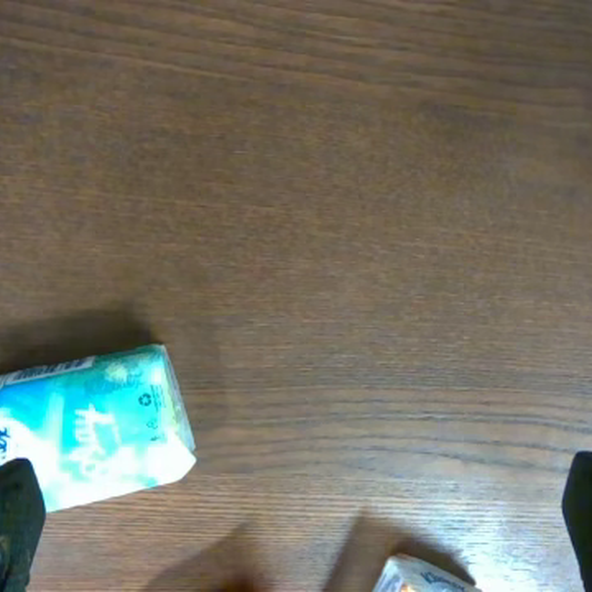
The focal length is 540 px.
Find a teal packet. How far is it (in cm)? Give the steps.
Location: (84, 416)
Opposite edges: (63, 363), (94, 500)
Size in the image = √((94 − 63)² + (500 − 363)²) = 140 px
Actual size ≈ 5.3 cm
Depth = focal length × actual size / size in the image = 540 × 5.3 / 140 = 20.4 cm
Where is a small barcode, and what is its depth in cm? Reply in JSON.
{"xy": [45, 370], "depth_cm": 20.2}
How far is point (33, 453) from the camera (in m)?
0.19
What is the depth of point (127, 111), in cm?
21.5
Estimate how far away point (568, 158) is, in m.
0.24
